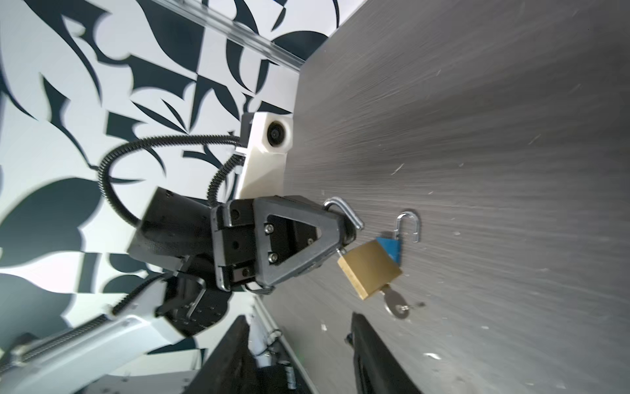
With the gripper as reference, the brass padlock at (369, 269) sits to the right.
